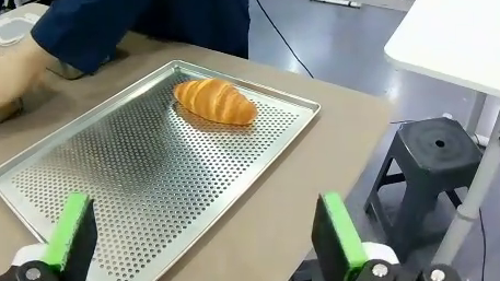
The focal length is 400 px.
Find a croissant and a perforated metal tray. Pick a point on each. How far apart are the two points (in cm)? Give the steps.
Croissant: at (211, 98), depth: about 57.1 cm
Perforated metal tray: at (163, 170), depth: about 50.9 cm
Offset in the image plane: about 11.2 cm
Depth offset = 57.1 - 50.9 = 6.2 cm
Total distance = sqrt(offset in the image plane^2 + depth offset^2) = sqrt(11.2^2 + 6.2^2) = 12.8 cm
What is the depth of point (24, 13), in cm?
115.7
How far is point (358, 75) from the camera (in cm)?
230.6
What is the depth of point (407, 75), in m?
2.239
